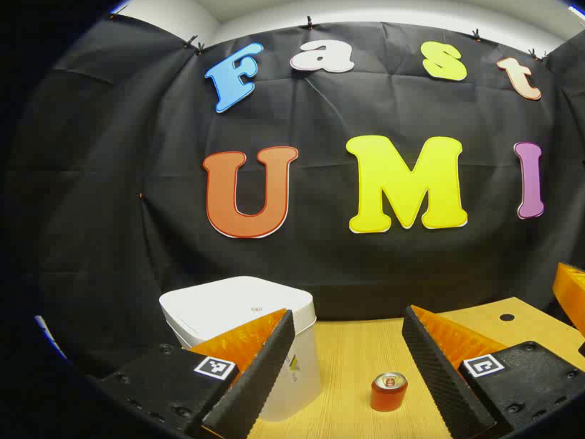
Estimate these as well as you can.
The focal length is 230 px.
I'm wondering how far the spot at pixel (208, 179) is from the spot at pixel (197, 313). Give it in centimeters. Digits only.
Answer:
52.3
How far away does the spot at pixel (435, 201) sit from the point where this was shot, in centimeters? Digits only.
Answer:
52.3
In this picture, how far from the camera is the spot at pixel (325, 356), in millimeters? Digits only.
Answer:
486
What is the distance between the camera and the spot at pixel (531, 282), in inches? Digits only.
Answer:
17.5
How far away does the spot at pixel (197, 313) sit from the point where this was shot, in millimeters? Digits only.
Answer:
256
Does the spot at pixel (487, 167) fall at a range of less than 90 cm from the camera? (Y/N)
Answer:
Y
